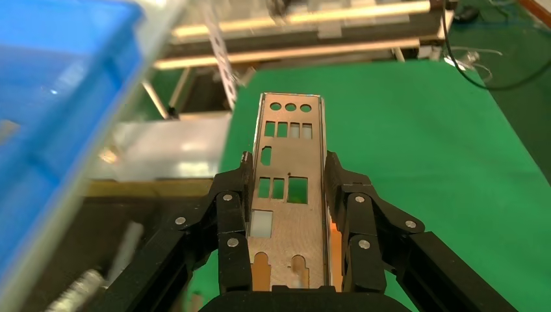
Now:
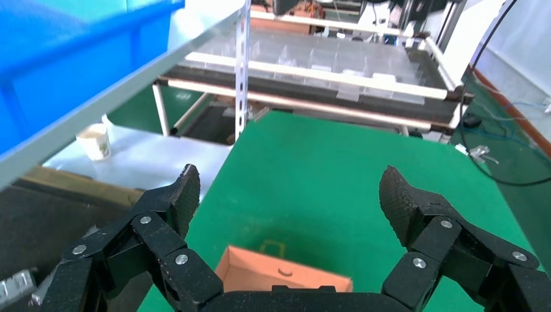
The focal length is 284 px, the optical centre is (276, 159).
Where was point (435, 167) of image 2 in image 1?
[426, 87]
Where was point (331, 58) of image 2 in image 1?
out of view
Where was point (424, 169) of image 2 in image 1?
[416, 93]
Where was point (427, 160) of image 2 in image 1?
[417, 82]
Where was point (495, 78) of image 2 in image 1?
out of view
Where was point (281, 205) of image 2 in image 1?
hidden
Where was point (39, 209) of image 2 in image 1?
[81, 218]
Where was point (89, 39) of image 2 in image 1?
[78, 87]
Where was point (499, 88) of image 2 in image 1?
out of view
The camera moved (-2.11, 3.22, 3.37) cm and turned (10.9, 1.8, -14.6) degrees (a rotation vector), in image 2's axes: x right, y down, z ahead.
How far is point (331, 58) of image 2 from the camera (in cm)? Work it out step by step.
Match in image 1: out of view, so can't triangulate
Depth: about 111.7 cm
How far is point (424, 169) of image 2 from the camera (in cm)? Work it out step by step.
Match in image 1: (416, 93)
Lens distortion: small
Corrected for the turn = (416, 93) rotated by (-10.9, -1.8, 14.6) degrees = (408, 183)
Shift in x = 408 - 424 = -16 px
Pixels from centre = 408 - 276 = 132 px
Depth = (focal length * move right - pixels from centre * move ahead) / shift = (284 * (-2.11) - 132 * 3.37) / (-16) = (-599.24 - 444.84) / (-16) = -1044.08 / (-16) = 65.3 cm
